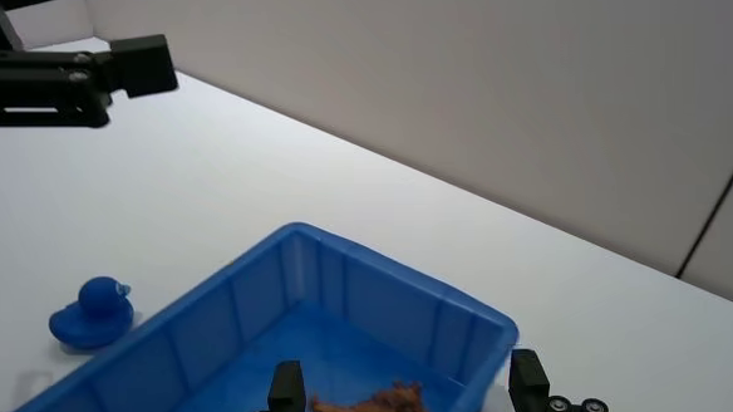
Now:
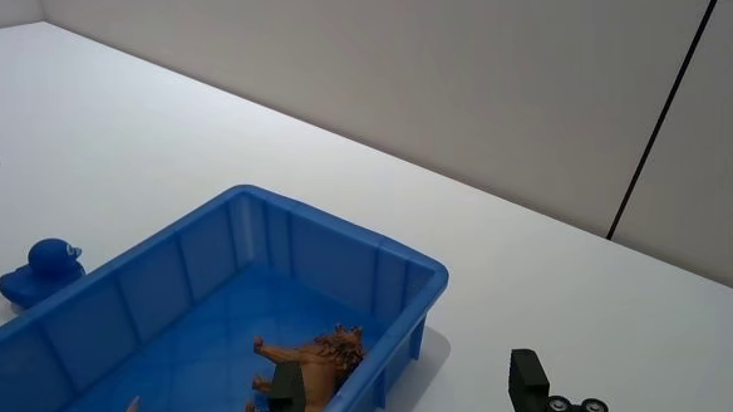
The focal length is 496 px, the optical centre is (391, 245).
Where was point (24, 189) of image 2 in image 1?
[74, 214]
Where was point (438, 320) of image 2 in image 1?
hidden
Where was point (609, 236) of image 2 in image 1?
[679, 275]
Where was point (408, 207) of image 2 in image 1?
[462, 239]
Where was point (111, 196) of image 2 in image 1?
[158, 223]
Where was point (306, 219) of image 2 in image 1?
[363, 262]
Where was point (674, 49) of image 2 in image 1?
out of view
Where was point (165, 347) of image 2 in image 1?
[213, 395]
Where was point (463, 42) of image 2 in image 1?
[526, 65]
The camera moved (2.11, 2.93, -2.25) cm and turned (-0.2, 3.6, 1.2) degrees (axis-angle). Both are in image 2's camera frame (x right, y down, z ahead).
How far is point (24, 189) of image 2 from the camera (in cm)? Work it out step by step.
Match in image 1: (74, 214)
Lens distortion: small
With the camera's turn undone = (74, 214) rotated by (0.2, -3.6, -1.2) degrees = (27, 218)
Disparity in y = 218 - 189 = 29 px
Pixels from centre = 218 - 245 = -27 px
Depth = (focal length * move down - pixels from centre * move ahead) / disparity = (496 * 2.93 - (-27) * (-2.25)) / 29 = (1453.28 - 60.75) / 29 = 1392.53 / 29 = 48.0 cm
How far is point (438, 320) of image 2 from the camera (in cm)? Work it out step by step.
Match in image 1: hidden, so can't triangulate
Estimated depth: about 38.0 cm
